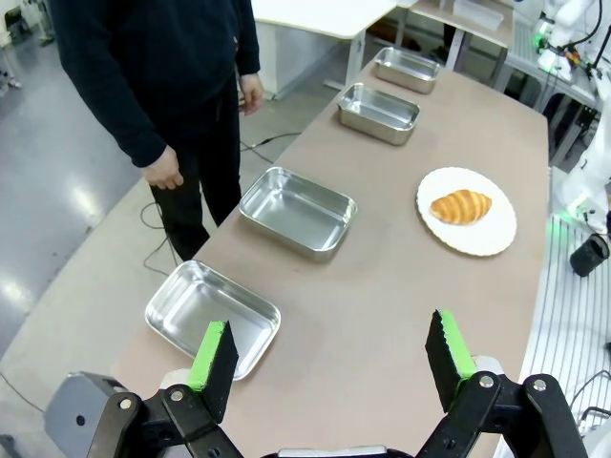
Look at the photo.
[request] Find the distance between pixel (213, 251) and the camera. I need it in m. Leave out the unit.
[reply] 0.594
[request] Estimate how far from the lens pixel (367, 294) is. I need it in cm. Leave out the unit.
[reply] 55.9
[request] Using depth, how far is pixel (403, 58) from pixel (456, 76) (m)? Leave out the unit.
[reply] 0.207
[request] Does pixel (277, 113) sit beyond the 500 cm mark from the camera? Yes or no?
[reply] No
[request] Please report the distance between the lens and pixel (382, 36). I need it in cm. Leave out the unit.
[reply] 266.2
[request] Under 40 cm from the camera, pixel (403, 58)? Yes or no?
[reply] No
